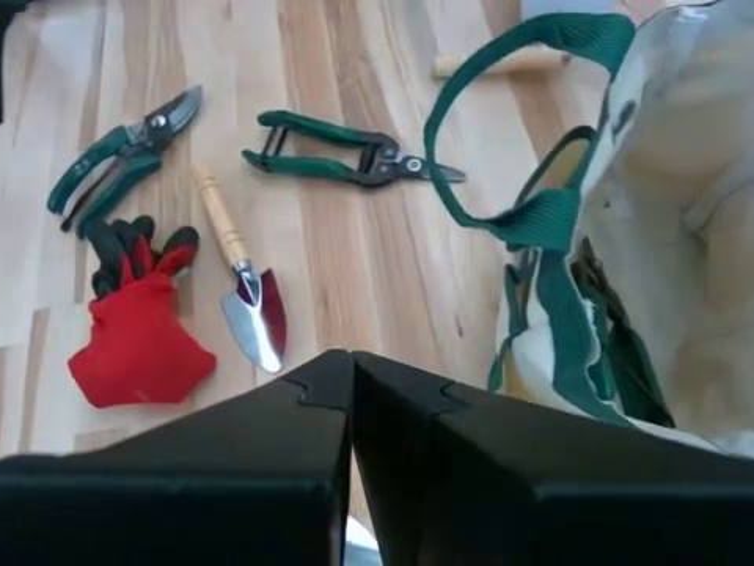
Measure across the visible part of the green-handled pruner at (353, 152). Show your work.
Actual size ≈ 12.8 cm
Endpoints: (268, 140), (425, 163)
Apparent size = sqrt((425 - 268)^2 + (163 - 140)^2) = 159 px
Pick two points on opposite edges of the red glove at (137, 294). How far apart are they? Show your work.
Actual size ≈ 11.8 cm
Endpoints: (133, 224), (145, 402)
Apparent size = sqrt((145 - 133)^2 + (402 - 224)^2) = 178 px
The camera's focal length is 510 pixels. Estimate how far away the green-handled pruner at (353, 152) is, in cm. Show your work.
Depth = focal length * actual size / apparent size = 510 * 12.8 / 159 = 41.1 cm
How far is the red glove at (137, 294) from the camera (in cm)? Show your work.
Depth = focal length * actual size / apparent size = 510 * 11.8 / 178 = 33.8 cm
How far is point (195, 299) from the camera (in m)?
0.38
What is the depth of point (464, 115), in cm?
39.3
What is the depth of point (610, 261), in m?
0.33
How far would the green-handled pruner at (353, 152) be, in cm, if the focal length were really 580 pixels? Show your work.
Depth = focal length * actual size / apparent size = 580 * 12.8 / 159 = 46.7 cm
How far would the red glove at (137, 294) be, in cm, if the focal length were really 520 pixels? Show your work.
Depth = focal length * actual size / apparent size = 520 * 11.8 / 178 = 34.5 cm
